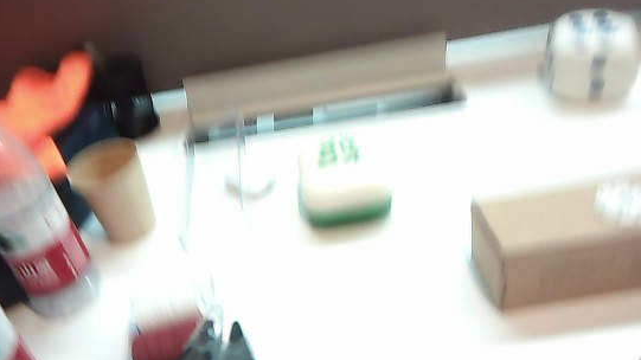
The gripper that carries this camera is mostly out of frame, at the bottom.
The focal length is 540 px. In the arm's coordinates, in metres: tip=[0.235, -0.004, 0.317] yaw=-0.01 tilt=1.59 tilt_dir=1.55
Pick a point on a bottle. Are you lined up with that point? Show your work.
Bottle: pixel (7, 191)
Going straight down, the gripper lands: below the image
Gap right in the image ≈ -0.233 m
Gap up in the image ≈ 0.286 m
Image right, in the arm's axes = (cos(yaw), sin(yaw)) = (cos(-0.01), sin(-0.01)) = (1.000, -0.010)
Image up, in the arm's axes = (-sin(yaw), cos(yaw)) = (0.010, 1.000)
Move = gap right · image right + gap up · image up = -0.233 · (1.000, -0.010) + 0.286 · (0.010, 1.000) = (-0.230, 0.288) m
Goal = tip + move = (0.235, -0.004) + (-0.230, 0.288) = (0.005, 0.284) m
Distance to move = √((-0.230)² + 0.288²) = 0.369 m
Lined up (within 0.02 m)? 0.369 ≥ 0.02, so no
